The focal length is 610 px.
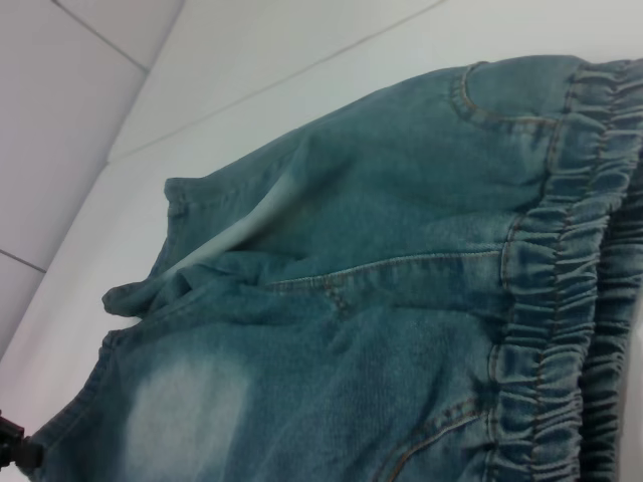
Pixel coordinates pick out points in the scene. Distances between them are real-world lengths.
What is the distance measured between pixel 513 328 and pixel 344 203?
0.176 metres

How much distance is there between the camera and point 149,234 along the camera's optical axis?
72.0cm

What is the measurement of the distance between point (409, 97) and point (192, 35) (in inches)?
28.03

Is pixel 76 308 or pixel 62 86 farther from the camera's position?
pixel 62 86

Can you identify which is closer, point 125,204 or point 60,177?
point 125,204

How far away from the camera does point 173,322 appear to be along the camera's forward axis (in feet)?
1.721

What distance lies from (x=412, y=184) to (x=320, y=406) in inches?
5.81

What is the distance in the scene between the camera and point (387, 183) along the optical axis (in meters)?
0.404

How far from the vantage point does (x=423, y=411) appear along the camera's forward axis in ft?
1.005

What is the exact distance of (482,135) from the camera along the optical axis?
1.148 ft

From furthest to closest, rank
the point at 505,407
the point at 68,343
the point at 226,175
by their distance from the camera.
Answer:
the point at 68,343 > the point at 226,175 > the point at 505,407

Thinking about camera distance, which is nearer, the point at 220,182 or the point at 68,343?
the point at 220,182

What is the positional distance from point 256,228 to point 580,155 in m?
0.260

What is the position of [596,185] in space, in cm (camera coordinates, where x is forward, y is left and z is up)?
(29.6, -13.0, 2.8)

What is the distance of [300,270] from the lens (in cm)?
43.7

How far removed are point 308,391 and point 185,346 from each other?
0.534 feet

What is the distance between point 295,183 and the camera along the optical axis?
0.461 m

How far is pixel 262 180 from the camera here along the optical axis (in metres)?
0.550

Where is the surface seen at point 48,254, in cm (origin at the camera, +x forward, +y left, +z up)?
(96.9, 44.0, -1.8)

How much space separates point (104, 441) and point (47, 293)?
42.0cm

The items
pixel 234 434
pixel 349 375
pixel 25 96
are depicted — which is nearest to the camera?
pixel 349 375

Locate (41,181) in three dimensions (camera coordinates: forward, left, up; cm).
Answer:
(96.5, 44.9, 9.7)

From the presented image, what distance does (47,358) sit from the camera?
2.489 feet
